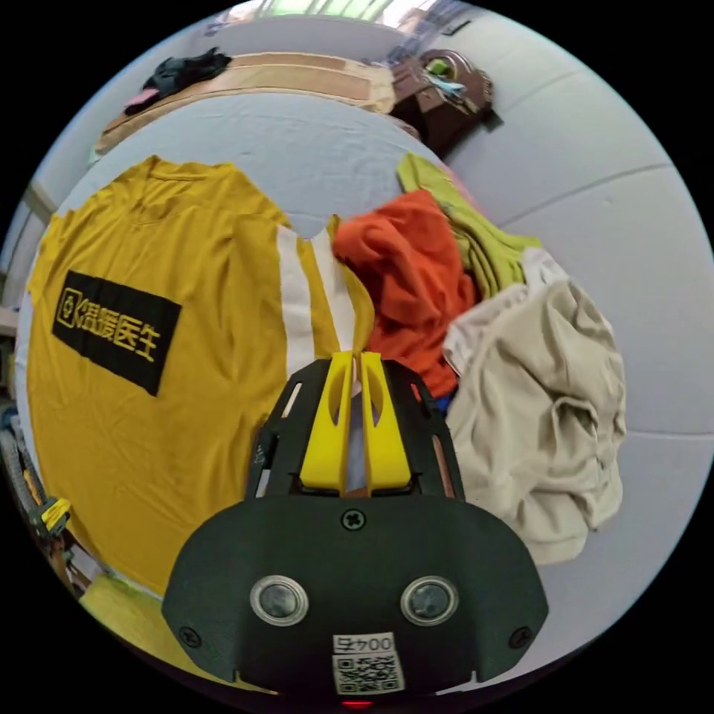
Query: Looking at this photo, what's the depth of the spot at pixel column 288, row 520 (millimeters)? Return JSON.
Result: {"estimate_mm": 43}
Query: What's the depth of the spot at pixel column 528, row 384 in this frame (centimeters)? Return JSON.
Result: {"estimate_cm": 13.4}
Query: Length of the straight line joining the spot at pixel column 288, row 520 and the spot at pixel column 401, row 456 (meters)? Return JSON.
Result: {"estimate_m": 0.041}
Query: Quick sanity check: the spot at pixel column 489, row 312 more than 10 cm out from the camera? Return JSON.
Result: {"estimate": true}
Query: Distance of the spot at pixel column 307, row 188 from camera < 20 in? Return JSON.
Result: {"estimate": true}
